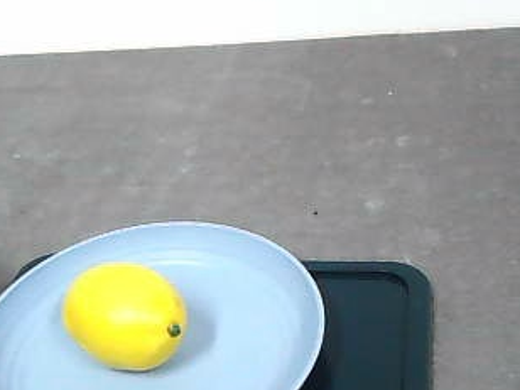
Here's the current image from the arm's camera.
i wonder if the yellow lemon is wider than 100 millimetres
Yes or no?
No.
Distance of the light-blue plate from the lens? Use millimeters. Answer in a sentence.
The camera is 404 millimetres from the light-blue plate.
Give me the range from the camera to the black tray. Use millimeters. Tell me briefly.
Maybe 397 millimetres.
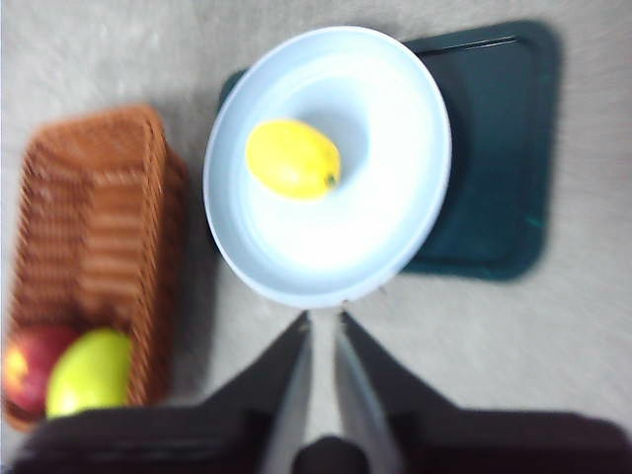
Distance of the light-blue plate from the lens? Use millimeters. Answer in a sentence.
The camera is 309 millimetres from the light-blue plate.
Give me the range from the camera to the red apple at (26, 364). Use millimeters. Tell me briefly.
Maybe 373 millimetres.
